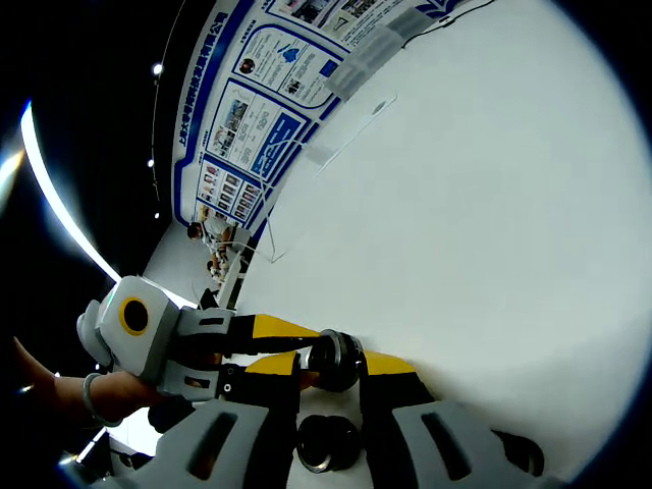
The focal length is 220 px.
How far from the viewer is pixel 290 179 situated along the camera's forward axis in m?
0.89

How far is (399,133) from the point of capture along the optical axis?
0.22 m

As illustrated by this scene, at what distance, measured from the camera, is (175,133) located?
2068 mm

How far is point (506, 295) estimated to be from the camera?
6.8 cm

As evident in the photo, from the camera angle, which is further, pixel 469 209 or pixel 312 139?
pixel 312 139

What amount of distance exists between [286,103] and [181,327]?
2.26 m

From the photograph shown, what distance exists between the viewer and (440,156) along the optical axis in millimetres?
144

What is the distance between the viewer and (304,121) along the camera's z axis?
1934 mm

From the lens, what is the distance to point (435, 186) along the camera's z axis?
0.14m

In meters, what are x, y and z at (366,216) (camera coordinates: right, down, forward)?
(0.035, -0.034, 0.205)

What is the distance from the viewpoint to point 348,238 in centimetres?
21.5

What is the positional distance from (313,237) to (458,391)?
0.27 meters

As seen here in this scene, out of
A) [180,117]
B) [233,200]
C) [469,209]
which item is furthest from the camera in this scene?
[233,200]

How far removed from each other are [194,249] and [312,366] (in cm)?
457.3

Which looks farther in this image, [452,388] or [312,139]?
[312,139]

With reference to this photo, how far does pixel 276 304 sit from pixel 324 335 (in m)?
0.20

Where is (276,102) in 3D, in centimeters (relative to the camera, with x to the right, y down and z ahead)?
(-54.0, -151.4, 175.0)
